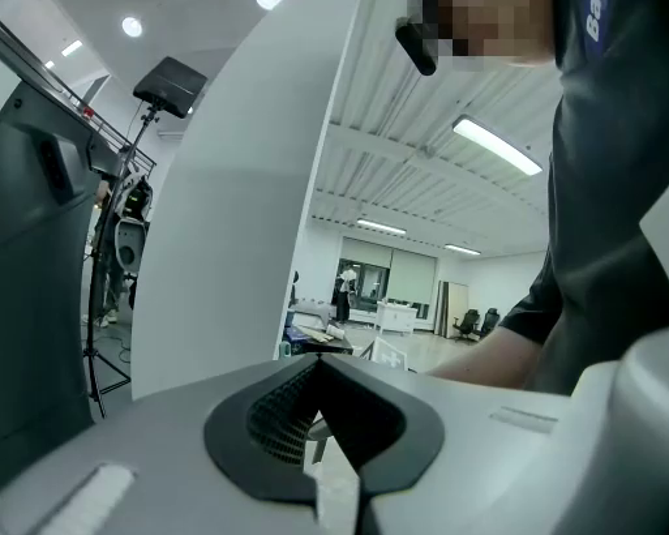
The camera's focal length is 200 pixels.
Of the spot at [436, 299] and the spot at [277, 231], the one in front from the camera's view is the spot at [277, 231].
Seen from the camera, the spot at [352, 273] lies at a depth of 5.2 m.
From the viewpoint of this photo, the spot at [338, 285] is 5.5 m away.
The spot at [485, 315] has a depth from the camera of 4.5 m.
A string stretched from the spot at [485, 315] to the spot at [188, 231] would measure 6.1 m.
